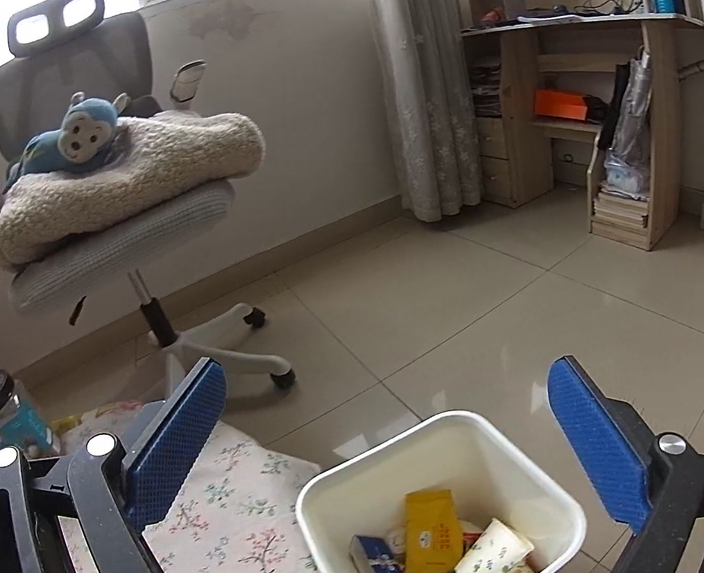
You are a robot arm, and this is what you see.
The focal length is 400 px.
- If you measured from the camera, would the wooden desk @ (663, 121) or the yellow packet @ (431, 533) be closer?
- It's the yellow packet.
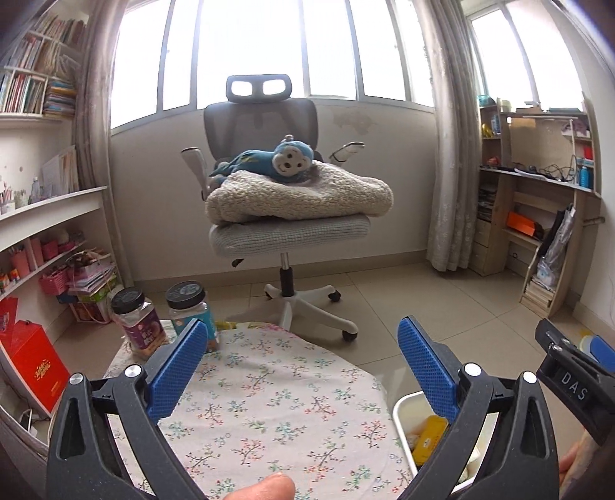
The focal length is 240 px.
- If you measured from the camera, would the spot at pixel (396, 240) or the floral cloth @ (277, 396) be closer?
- It's the floral cloth @ (277, 396).
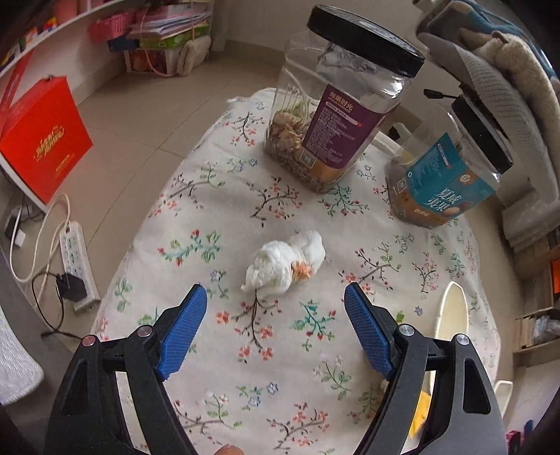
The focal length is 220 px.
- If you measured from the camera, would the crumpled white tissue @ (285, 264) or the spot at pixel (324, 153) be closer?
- It's the crumpled white tissue @ (285, 264).
